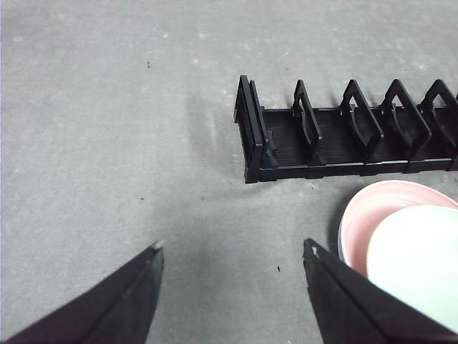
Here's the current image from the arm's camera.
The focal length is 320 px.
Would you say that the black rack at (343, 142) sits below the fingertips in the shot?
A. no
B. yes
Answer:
A
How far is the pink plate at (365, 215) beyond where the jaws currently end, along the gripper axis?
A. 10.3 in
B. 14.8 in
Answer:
A
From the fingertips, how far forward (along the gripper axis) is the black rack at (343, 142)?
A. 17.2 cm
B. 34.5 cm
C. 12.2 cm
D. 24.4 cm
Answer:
B
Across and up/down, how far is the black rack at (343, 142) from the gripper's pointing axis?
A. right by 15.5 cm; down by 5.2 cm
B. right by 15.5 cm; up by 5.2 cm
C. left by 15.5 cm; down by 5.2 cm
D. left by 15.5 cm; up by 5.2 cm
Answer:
A
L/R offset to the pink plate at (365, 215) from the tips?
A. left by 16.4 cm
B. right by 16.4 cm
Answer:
B
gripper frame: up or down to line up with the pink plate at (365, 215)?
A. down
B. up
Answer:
A
